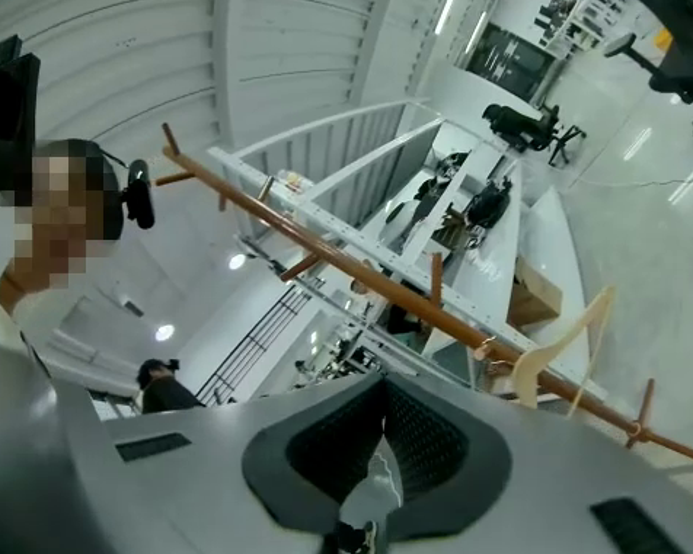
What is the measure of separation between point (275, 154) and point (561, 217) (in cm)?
188.4

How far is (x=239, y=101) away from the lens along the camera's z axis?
1.296m

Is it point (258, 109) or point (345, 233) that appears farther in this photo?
point (258, 109)

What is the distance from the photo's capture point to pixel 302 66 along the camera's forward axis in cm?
159.1

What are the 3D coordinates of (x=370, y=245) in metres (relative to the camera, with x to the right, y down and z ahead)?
(0.071, -0.096, 0.659)

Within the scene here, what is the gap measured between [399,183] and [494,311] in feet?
4.511

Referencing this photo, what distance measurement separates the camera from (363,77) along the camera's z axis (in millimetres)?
2100

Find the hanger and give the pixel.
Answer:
[561,336]

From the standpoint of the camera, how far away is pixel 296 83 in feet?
5.584

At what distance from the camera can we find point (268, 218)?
0.391 m

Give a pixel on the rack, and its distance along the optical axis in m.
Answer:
(355,265), 0.350 m

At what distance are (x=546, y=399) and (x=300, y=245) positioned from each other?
3.939ft

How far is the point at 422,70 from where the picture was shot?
2.761 meters

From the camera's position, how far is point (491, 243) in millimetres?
1039

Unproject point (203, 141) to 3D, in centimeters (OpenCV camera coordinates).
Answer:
(-117.0, -102.9, 146.5)

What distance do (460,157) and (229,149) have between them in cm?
190.3

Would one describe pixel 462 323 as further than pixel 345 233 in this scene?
No

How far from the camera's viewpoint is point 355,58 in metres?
1.934

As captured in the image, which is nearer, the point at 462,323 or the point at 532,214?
the point at 462,323
